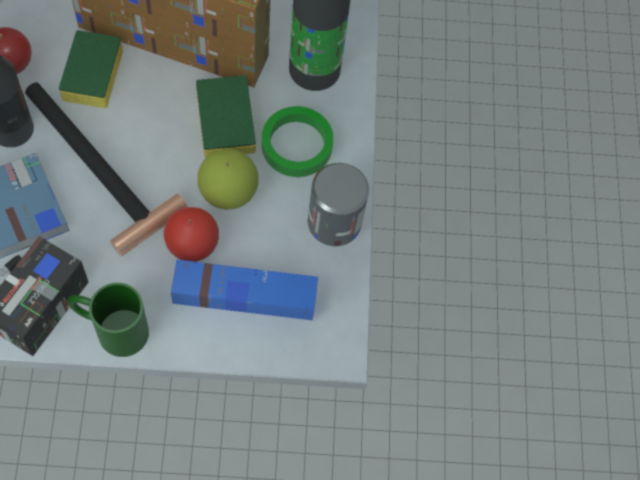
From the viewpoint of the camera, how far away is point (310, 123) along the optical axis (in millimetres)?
1592

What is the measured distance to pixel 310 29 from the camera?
1485mm

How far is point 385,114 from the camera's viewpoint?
2583 mm

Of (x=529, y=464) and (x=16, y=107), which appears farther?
(x=529, y=464)

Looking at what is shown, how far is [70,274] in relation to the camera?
4.613ft

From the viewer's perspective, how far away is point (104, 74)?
1571 mm

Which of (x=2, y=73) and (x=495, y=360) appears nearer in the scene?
(x=2, y=73)

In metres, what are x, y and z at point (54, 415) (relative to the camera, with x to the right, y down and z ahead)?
(-0.532, 0.352, 2.252)

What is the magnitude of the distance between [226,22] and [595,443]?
4.167 feet

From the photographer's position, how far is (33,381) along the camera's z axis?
2.278 meters

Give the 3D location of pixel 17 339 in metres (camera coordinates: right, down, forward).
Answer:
(-0.375, 0.123, 1.394)

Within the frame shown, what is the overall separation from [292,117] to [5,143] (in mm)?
397

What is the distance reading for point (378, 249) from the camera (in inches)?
96.20

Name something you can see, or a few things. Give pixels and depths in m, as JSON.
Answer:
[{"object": "sponge", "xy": [225, 114], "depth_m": 1.562}, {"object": "can", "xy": [337, 204], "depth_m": 1.426}]

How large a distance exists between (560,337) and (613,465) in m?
0.285

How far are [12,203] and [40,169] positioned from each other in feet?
0.199

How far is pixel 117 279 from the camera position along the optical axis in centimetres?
148.4

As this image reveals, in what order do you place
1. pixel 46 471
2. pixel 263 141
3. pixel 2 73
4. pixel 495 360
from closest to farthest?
1. pixel 2 73
2. pixel 263 141
3. pixel 46 471
4. pixel 495 360
